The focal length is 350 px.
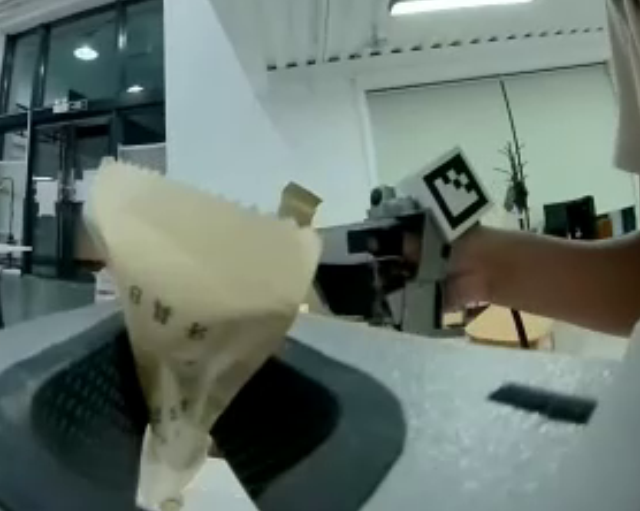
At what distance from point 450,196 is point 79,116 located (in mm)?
5371

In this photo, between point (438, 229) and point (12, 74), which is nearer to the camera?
point (438, 229)

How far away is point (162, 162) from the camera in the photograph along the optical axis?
164.41 inches

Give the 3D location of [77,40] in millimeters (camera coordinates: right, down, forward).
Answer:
(-3722, -3343, 3854)

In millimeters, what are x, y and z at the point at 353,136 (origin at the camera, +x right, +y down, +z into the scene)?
(428, -1296, 3994)

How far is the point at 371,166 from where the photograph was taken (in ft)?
13.214

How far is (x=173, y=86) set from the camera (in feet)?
12.260

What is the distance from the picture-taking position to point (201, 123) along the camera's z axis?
3833mm

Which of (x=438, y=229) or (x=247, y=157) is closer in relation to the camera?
(x=438, y=229)

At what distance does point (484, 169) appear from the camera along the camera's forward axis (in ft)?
14.006

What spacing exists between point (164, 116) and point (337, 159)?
7.812 feet

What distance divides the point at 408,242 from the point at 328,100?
3985mm

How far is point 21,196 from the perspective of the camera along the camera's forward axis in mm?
4005

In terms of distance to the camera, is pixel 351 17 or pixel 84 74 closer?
pixel 351 17

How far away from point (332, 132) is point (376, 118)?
56.4 cm

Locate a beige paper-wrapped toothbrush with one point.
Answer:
(196, 300)

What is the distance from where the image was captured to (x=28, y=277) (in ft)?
13.070

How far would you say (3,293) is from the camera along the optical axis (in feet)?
9.834
